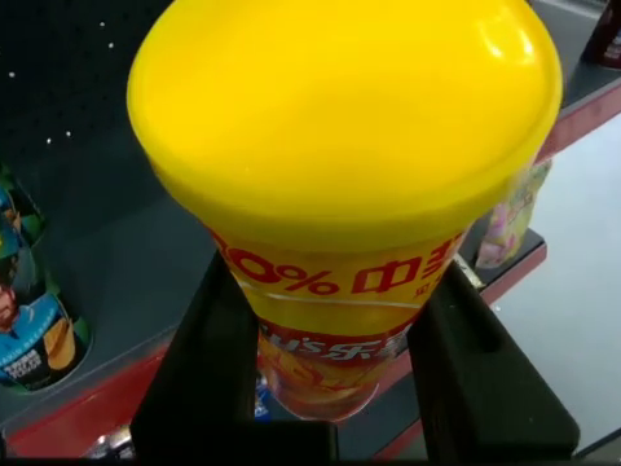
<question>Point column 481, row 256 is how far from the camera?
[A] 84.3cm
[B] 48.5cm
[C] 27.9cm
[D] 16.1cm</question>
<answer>[A] 84.3cm</answer>
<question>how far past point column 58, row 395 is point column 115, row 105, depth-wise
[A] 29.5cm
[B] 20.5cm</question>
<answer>[B] 20.5cm</answer>
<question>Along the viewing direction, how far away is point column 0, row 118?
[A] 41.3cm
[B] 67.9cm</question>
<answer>[A] 41.3cm</answer>
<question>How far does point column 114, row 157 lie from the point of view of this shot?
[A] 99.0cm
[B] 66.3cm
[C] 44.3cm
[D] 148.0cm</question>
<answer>[C] 44.3cm</answer>
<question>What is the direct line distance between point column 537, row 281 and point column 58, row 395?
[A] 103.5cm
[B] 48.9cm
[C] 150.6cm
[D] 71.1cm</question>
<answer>[C] 150.6cm</answer>
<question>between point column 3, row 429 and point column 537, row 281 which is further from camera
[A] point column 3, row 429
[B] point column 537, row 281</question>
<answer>[B] point column 537, row 281</answer>
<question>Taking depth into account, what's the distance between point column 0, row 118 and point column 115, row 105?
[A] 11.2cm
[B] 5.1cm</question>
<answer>[A] 11.2cm</answer>
